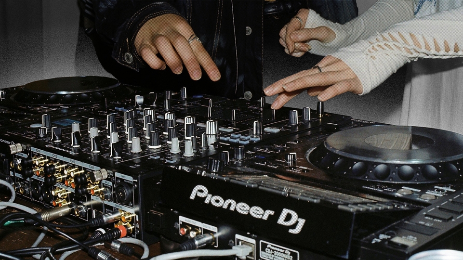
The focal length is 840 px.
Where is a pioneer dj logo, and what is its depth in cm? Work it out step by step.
Position in the image: (249, 210)
Opposite edges: (191, 192), (303, 225)
Apparent size = √((303 − 191)² + (225 − 192)²) = 117 px
True size ≈ 17.0 cm
Distance = focal length × true size / apparent size = 840 × 17.0 / 117 = 122.1 cm
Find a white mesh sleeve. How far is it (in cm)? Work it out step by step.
Position in the image: (404, 46)
Opposite edges: (350, 66), (462, 25)
Apparent size = √((462 − 350)² + (66 − 25)²) = 119 px
True size ≈ 22.9 cm
Distance = focal length × true size / apparent size = 840 × 22.9 / 119 = 161.6 cm
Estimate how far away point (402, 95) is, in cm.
240.2
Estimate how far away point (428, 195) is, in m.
1.23
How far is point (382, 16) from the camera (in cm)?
198.5
